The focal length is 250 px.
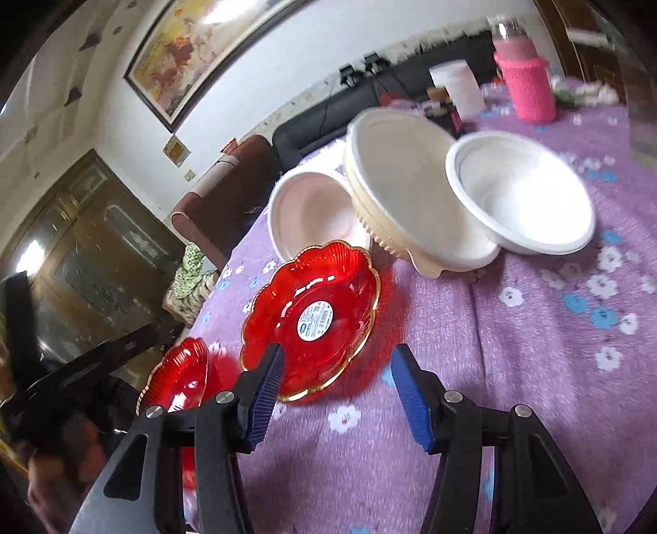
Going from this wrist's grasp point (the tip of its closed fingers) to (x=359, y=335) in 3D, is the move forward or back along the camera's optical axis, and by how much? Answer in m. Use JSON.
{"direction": "forward", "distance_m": 0.059}

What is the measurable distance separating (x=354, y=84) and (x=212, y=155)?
148.3cm

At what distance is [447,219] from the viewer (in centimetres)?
18.6

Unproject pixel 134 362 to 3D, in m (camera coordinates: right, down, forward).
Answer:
(-2.367, 0.933, 2.182)

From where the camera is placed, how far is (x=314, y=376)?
0.634 feet

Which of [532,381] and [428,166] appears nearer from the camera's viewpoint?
[532,381]

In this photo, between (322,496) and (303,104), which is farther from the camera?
(303,104)

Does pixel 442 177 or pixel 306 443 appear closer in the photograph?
pixel 306 443

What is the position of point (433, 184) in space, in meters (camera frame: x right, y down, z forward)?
(0.085, -0.086, 0.198)

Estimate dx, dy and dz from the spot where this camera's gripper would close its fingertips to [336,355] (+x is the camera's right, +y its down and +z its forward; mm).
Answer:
(0, 23, 75)

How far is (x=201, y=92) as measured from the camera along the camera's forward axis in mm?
1398

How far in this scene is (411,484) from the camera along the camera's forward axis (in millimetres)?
113

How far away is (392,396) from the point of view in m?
0.16

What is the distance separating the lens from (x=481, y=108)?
33.6 cm

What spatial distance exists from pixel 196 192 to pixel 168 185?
1.68 meters

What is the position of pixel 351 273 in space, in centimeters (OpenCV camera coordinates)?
(1.6, -0.9, 24.6)

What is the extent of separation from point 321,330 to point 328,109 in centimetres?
149.5

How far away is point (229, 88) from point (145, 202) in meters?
2.08

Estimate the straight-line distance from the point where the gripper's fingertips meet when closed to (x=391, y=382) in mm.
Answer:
68

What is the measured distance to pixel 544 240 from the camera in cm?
14.5

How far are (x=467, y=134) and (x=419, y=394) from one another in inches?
16.19

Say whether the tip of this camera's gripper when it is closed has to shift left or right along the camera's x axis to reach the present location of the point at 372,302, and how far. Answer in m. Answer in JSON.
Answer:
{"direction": "right", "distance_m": 0.027}

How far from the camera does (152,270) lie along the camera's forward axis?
2.60m

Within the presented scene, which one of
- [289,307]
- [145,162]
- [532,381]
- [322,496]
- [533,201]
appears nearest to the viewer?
[532,381]

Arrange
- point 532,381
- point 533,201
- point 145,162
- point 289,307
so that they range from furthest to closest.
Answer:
point 145,162
point 289,307
point 533,201
point 532,381

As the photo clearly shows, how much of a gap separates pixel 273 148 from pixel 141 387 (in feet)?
9.66

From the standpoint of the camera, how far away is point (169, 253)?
9.291 ft
